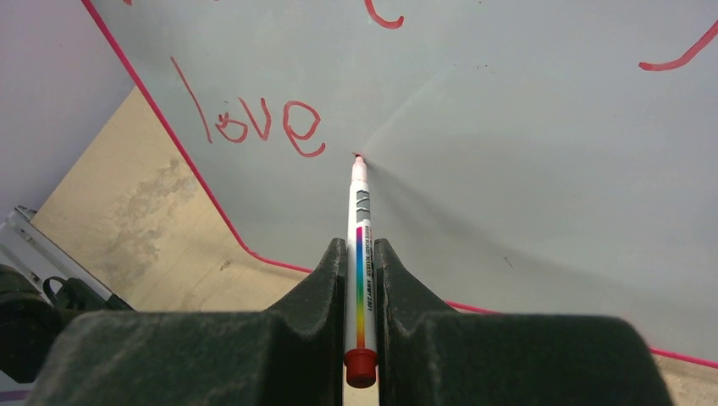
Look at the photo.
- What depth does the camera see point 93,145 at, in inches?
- 21.4 inches
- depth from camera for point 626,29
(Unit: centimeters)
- 12.1 centimeters
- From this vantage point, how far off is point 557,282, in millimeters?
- 222 millimeters
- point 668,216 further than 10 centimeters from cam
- yes
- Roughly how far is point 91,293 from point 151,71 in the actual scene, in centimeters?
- 32.7 centimeters
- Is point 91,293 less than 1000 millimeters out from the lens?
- yes
